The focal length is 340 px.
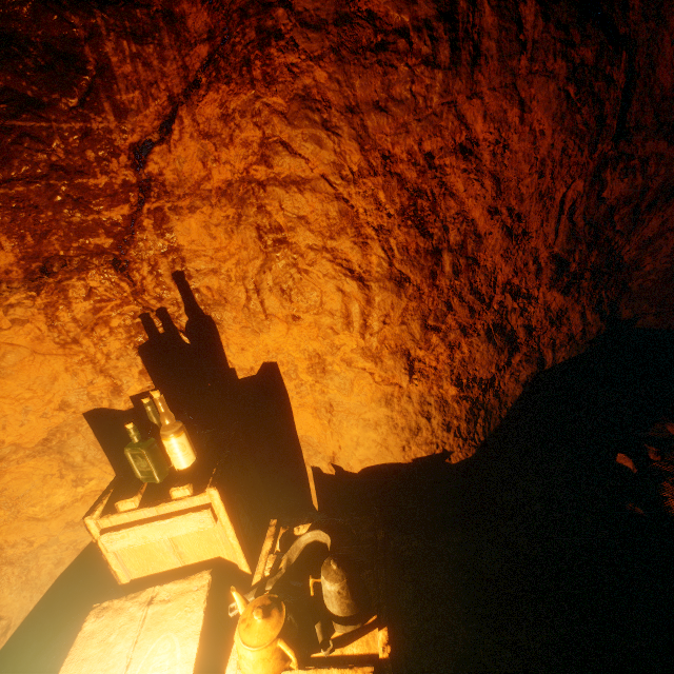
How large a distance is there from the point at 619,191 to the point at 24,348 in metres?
4.18

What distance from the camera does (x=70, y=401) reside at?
2.26 metres

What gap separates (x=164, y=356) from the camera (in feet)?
7.73

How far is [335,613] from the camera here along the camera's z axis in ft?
4.49

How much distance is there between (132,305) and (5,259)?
66cm

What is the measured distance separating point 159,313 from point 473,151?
2.24 metres

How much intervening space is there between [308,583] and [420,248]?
6.24ft

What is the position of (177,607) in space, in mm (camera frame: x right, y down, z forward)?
(-730, 1236, 1542)

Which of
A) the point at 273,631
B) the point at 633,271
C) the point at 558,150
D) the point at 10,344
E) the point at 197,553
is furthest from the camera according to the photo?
the point at 633,271

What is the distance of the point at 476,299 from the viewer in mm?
2381

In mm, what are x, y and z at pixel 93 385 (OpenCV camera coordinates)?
(-1646, 331, 2275)

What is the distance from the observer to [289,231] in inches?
76.5

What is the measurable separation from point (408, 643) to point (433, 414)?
122 centimetres

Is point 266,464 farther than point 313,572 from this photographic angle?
Yes

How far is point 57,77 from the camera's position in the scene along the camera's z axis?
6.00 feet

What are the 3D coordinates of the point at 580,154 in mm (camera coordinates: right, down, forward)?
(1608, -1205, 2223)

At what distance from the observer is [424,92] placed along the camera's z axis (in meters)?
1.84

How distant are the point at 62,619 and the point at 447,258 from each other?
3565 mm

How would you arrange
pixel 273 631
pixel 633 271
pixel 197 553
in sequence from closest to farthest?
pixel 273 631
pixel 197 553
pixel 633 271

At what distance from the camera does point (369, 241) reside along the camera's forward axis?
201 cm

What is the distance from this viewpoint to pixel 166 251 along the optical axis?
2.13 meters

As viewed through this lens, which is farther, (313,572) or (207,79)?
(207,79)
